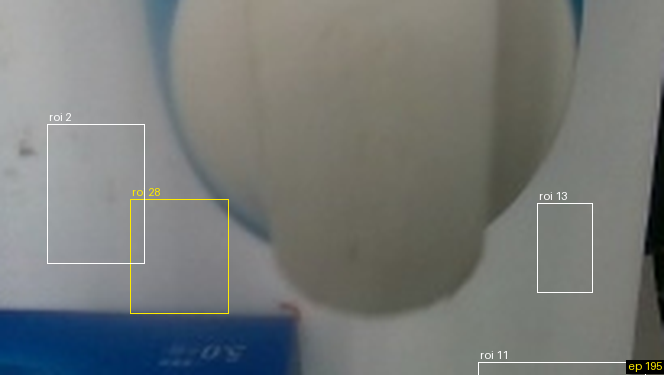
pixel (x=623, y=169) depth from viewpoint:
28.8 cm
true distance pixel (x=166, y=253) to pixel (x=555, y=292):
16.7 cm
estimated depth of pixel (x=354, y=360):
32.7 cm
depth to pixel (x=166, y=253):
31.1 cm
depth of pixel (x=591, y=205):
29.4 cm
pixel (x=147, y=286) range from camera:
31.8 cm
